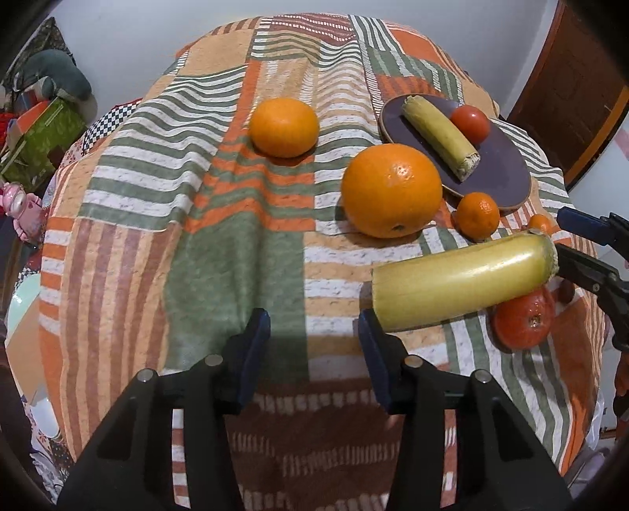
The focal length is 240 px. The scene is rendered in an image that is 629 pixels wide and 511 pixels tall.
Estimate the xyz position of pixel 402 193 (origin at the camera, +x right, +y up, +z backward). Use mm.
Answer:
(49, 34, -126)

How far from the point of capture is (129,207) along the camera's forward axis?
0.153m

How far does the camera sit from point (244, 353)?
0.084 m

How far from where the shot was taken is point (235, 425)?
0.325ft

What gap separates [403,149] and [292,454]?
0.182m

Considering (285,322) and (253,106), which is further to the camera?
(253,106)

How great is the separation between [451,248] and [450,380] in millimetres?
114

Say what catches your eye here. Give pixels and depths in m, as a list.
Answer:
- large orange (393,191): 0.126 m
- medium orange (284,127): 0.180 m

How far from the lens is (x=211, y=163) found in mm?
193

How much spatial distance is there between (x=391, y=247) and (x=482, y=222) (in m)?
0.076

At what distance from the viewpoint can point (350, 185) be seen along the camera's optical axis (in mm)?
138

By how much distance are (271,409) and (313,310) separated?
60mm

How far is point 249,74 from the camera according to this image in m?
0.265

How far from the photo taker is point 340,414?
0.337 feet

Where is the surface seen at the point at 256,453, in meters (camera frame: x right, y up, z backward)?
(-0.030, -0.104, -0.091)

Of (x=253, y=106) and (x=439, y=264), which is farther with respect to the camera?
(x=253, y=106)

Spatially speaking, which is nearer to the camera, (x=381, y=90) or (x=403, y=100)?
(x=403, y=100)

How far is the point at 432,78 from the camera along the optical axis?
0.987ft
